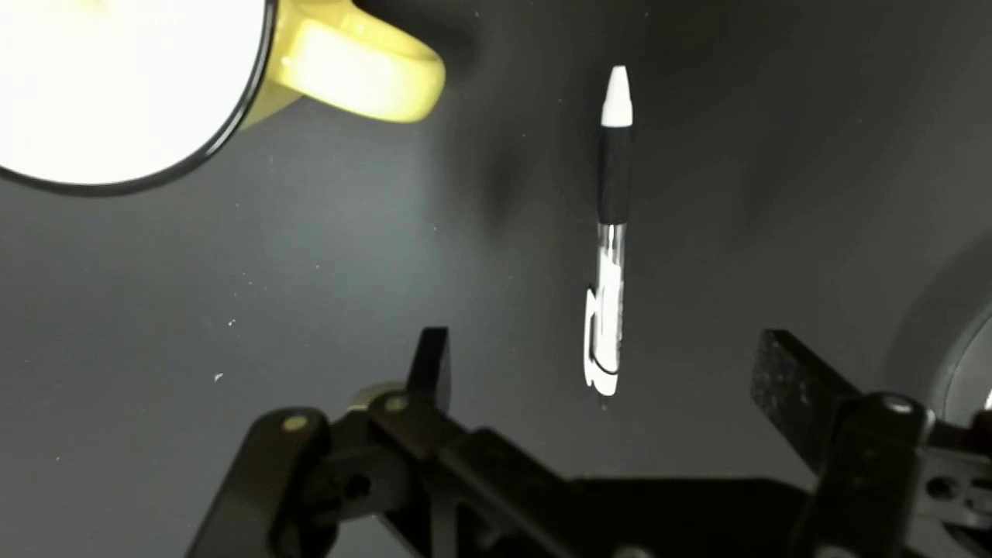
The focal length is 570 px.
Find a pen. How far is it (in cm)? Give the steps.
Pixel: (604, 297)
Edge pixels: (599, 393), (618, 66)
Apparent size = √((618 - 599)² + (393 - 66)²) = 328 px
Actual size ≈ 13.0 cm
Depth = focal length × actual size / apparent size = 570 × 13.0 / 328 = 22.6 cm
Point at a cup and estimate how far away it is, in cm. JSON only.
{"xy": [139, 76], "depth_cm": 11.5}
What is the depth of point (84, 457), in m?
0.268
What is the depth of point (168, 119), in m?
0.118
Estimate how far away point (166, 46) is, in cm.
11.2
